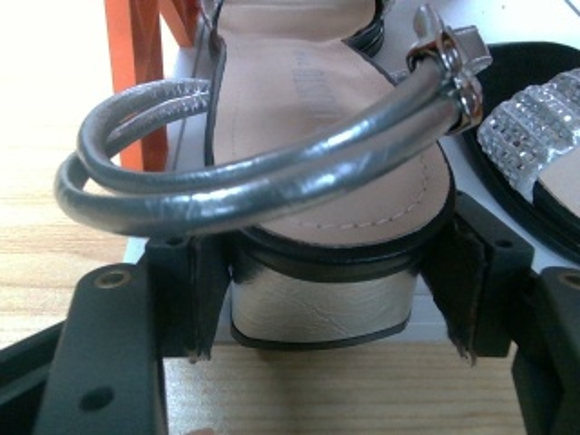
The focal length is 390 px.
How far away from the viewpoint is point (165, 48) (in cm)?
20.2

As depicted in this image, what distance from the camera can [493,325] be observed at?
7.6cm

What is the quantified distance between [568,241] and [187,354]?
0.12 meters

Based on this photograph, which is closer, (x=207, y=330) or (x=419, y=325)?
(x=207, y=330)

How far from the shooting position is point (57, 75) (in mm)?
192

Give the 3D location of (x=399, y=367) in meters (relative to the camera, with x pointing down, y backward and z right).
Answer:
(0.045, -0.118, 0.033)

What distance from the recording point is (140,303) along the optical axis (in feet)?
0.21

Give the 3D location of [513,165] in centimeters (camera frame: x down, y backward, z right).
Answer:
(-1.8, -13.3, 7.7)

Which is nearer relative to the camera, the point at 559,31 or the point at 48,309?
the point at 48,309

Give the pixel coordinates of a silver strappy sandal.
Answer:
(312, 116)

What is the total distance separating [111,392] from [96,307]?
19 millimetres

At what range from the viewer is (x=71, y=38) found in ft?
0.69

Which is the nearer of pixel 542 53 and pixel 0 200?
pixel 0 200

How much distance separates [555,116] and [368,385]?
104 millimetres

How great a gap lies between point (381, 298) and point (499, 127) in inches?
3.57

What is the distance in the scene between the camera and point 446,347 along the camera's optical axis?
122 mm

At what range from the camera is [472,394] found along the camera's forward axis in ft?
0.38

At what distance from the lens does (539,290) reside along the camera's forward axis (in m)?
0.07
